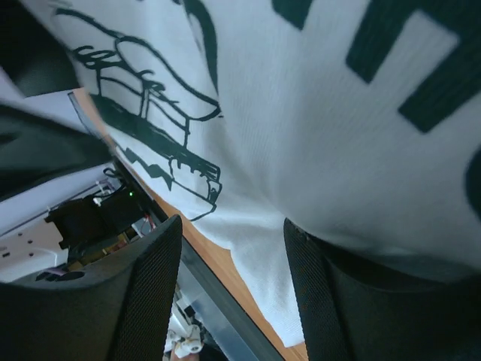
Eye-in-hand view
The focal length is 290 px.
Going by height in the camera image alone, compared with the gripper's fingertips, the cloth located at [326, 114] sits higher.
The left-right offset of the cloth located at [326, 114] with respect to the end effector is 2.3 centimeters to the right.
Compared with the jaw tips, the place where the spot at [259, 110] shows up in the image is higher.
